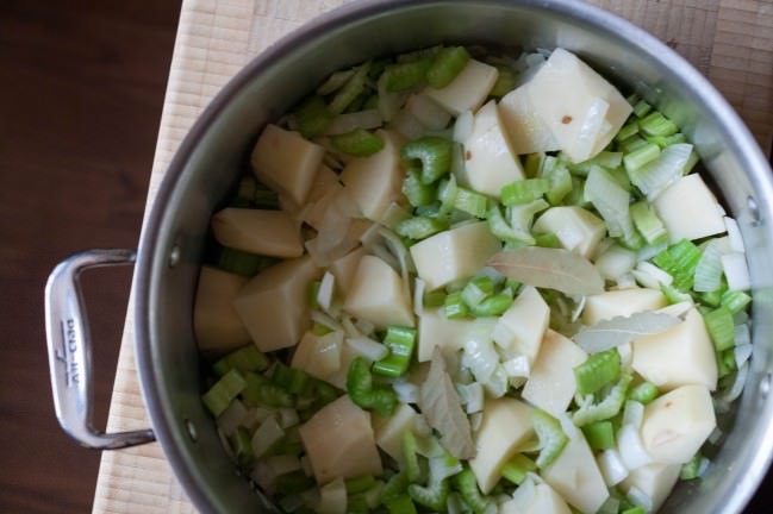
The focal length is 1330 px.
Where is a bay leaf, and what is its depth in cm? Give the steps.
Pixel: (549, 269)
Endpoints: (492, 257), (603, 281)
Size in pixels = √((603 − 492)² + (281 − 257)²) = 114 px
True size ≈ 5.3 cm
Depth = focal length × true size / size in pixels = 1330 × 5.3 / 114 = 61.8 cm
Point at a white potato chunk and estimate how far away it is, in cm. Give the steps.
Pixel: (577, 105)
Endpoints: (547, 61), (605, 145)
Size in pixels = √((605 − 547)² + (145 − 61)²) = 102 px
True size ≈ 4.8 cm
Depth = focal length × true size / size in pixels = 1330 × 4.8 / 102 = 62.6 cm
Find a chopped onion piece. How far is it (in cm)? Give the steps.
Pixel: (590, 130)
Endpoints: (578, 161), (602, 98)
Size in pixels = √((602 − 578)² + (161 − 98)²) = 67 px
True size ≈ 3.1 cm
Depth = focal length × true size / size in pixels = 1330 × 3.1 / 67 = 61.5 cm
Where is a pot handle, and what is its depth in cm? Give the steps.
Pixel: (79, 351)
Endpoints: (72, 256), (88, 446)
Size in pixels = √((88 − 72)² + (446 − 256)²) = 191 px
True size ≈ 8.2 cm
Depth = focal length × true size / size in pixels = 1330 × 8.2 / 191 = 57.1 cm
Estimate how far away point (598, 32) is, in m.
0.59
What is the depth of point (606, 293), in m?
0.63
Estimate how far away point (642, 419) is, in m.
0.61
